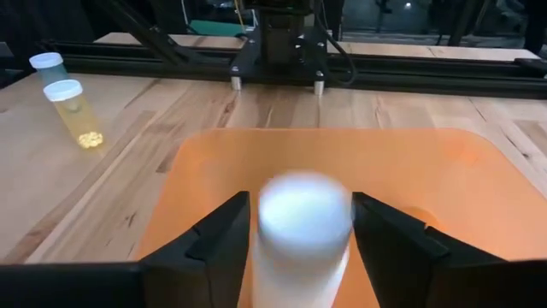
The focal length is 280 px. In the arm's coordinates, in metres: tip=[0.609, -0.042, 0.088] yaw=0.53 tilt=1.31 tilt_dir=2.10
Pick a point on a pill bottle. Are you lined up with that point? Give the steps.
Pill bottle: pixel (301, 224)
Spot straight below the gripper: (304, 201)
Error right in the picture ≈ -0.002 m
Error up in the picture ≈ -0.014 m
Picture right, in the arm's axes = (cos(yaw), sin(yaw)) = (cos(0.53), sin(0.53)) = (0.863, 0.506)
Picture up, in the arm's axes = (-sin(yaw), cos(yaw)) = (-0.506, 0.863)
Move = error right × picture right + error up × picture up = -0.002 × (0.863, 0.506) + (-0.014) × (-0.506, 0.863) = (0.005, -0.013) m
Target = tip + move = (0.609, -0.042) + (0.005, -0.013) = (0.614, -0.055) m
Length of the move = √(0.005² + (-0.013)²) = 0.014 m
Lined up (within 0.02 m)? 0.014 < 0.02, so yes
